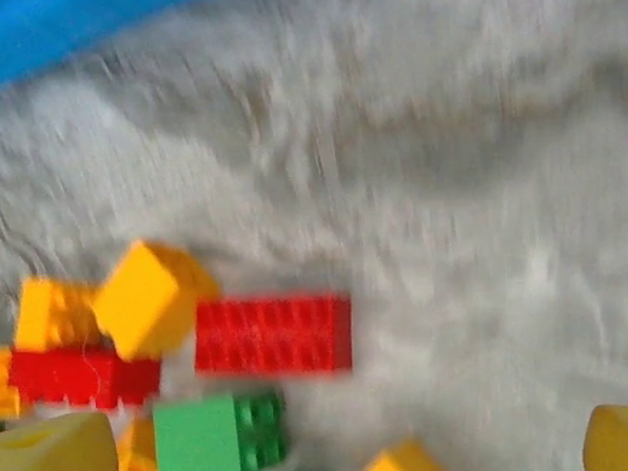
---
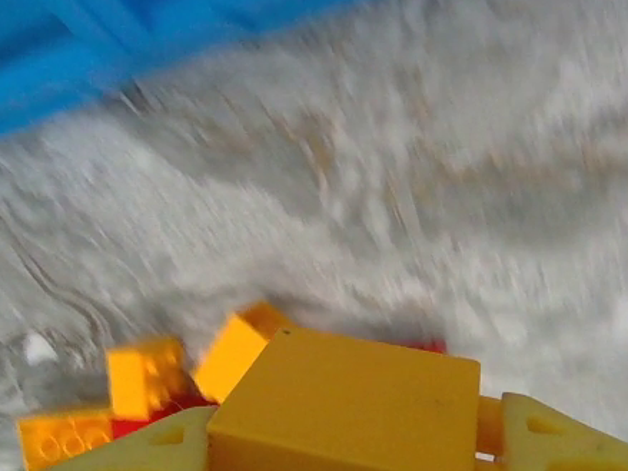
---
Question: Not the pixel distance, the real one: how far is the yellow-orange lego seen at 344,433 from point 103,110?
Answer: approximately 26.3cm

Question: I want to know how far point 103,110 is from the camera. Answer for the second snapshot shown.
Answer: approximately 29.7cm

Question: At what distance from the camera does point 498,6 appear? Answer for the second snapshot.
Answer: approximately 22.8cm

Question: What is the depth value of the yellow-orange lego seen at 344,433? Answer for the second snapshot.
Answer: approximately 7.9cm

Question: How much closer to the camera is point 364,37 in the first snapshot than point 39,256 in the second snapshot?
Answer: 7.1cm

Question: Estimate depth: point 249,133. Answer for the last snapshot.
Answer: approximately 27.0cm

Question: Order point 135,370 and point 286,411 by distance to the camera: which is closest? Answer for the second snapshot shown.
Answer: point 286,411

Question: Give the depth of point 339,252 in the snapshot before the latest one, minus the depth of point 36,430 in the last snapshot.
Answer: -6.4cm

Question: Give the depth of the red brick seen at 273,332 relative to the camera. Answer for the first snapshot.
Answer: approximately 22.0cm

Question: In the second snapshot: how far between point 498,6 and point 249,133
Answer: approximately 12.5cm

